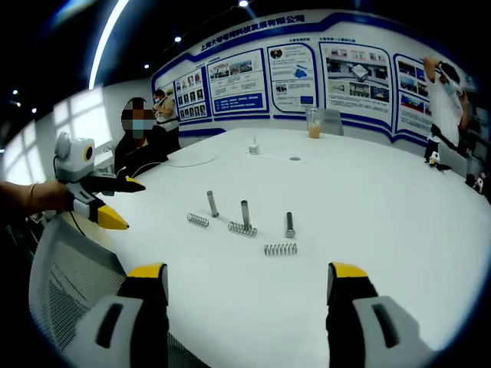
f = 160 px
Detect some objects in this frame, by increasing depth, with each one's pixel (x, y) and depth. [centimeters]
- metal spring: [290, 248]; 23.6 cm
- metal pin: [290, 233]; 25.7 cm
- metal pin: [244, 203]; 27.2 cm
- metal spring: [239, 228]; 29.2 cm
- metal spring: [193, 218]; 32.0 cm
- metal pin: [215, 212]; 32.9 cm
- small white bottle: [254, 149]; 62.7 cm
- clear plastic cup: [313, 116]; 78.8 cm
- gray mesh chair: [331, 123]; 152.3 cm

